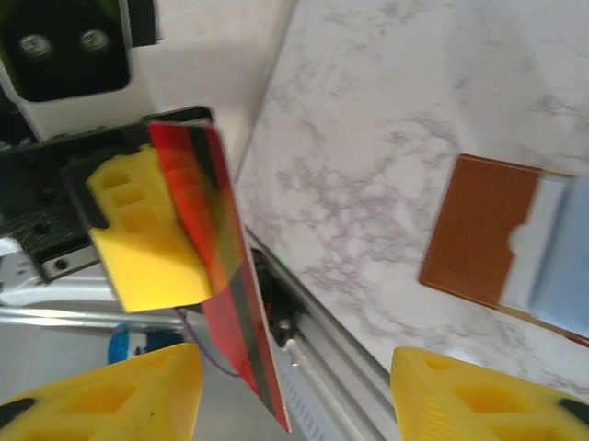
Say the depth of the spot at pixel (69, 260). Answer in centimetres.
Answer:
16.4 cm or so.
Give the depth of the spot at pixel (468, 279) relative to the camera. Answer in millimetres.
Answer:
The depth is 265 mm.
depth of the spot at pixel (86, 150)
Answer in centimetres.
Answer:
Estimated at 14.7 cm.
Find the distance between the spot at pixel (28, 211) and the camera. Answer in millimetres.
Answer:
Depth: 143 mm.
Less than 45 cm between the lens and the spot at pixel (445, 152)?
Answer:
yes
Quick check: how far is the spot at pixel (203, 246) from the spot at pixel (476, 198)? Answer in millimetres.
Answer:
Just about 236 mm.
